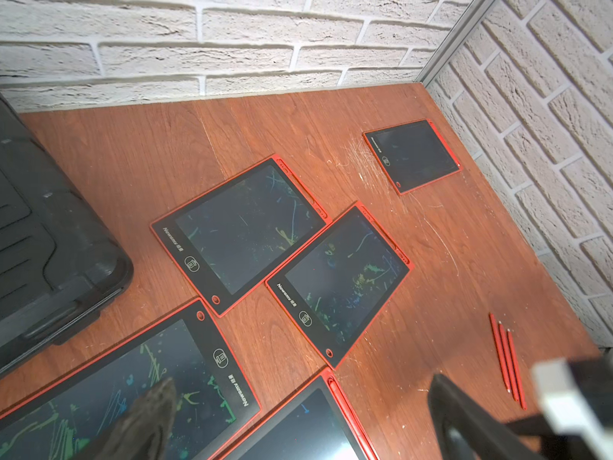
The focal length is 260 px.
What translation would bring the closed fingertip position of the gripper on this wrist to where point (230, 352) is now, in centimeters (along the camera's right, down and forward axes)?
(-8.9, 8.2, 20.6)

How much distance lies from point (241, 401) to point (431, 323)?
0.988ft

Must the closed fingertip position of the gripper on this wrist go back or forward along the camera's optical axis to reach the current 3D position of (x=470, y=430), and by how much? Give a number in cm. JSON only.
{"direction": "back", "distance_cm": 2.3}

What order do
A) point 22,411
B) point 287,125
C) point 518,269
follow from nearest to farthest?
1. point 22,411
2. point 287,125
3. point 518,269

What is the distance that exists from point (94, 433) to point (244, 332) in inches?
6.33

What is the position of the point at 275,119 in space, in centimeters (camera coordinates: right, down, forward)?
(-5.6, -18.6, 47.0)

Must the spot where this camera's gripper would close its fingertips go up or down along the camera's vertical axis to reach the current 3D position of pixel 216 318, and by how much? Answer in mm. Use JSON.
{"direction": "down", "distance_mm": 49}

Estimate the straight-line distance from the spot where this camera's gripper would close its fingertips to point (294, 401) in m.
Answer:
0.251

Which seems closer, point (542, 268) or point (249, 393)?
point (249, 393)

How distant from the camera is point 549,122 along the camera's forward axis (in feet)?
1.716

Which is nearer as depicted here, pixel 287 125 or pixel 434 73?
pixel 287 125

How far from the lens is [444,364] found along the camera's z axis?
390 mm

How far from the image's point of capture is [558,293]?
1.796ft

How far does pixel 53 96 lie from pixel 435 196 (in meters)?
0.645

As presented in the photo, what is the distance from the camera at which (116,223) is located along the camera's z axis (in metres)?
0.316

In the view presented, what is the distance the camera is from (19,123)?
0.870 feet

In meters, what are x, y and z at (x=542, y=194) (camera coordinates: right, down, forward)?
(0.512, -0.071, 0.563)

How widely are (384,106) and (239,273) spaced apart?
0.487m

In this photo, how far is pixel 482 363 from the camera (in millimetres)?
414

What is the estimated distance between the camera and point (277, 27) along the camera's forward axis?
1.392ft

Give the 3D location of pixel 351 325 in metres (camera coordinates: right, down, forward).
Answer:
(0.063, 0.127, 0.362)

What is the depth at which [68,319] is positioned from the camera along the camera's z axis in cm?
22.5

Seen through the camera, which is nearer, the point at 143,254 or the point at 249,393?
the point at 249,393

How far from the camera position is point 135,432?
0.068 m

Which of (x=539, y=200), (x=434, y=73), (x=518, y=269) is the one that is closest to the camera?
(x=518, y=269)

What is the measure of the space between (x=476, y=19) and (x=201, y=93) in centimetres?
60.7

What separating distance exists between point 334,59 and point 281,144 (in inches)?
8.60
